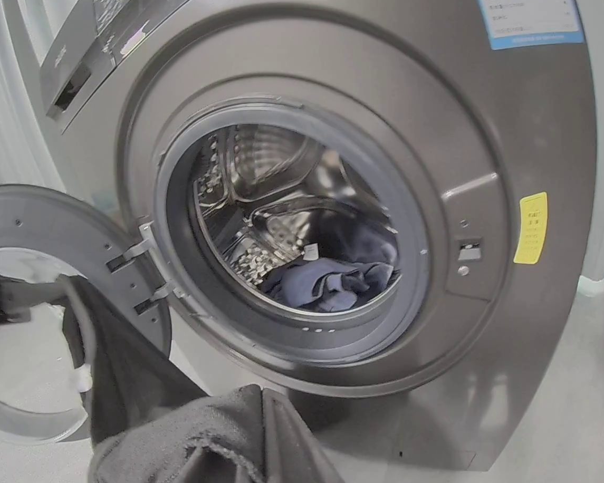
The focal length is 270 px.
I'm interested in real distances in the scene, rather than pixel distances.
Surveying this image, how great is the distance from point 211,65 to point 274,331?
1.148 feet

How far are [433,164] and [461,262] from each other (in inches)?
3.30

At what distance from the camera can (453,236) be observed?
0.211 metres

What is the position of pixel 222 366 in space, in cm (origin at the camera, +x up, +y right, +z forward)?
(-23.1, -13.9, 46.0)

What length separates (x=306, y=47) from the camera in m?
0.177

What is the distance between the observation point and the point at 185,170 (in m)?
0.309

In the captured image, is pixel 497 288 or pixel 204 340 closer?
pixel 497 288

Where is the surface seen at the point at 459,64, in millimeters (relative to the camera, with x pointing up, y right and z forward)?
(109, 102, 146)

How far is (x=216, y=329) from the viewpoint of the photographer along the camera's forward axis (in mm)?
416

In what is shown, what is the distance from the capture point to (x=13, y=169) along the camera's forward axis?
971 millimetres

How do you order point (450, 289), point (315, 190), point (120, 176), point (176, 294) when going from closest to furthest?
point (450, 289) < point (120, 176) < point (176, 294) < point (315, 190)

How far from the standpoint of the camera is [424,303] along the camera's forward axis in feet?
0.813

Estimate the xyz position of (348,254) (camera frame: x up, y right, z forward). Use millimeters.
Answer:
(-32, 112, 656)

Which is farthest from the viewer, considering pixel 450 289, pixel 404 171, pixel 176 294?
pixel 176 294

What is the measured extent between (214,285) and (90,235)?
7.77 inches

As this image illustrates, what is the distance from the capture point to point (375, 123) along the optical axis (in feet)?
0.632

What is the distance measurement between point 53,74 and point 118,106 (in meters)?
0.160

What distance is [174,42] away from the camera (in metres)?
0.195

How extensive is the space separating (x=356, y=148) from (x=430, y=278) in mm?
127

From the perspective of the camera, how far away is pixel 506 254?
0.638 ft

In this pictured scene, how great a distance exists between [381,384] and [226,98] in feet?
1.197

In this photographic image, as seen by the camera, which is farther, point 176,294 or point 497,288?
point 176,294

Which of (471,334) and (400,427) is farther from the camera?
(400,427)
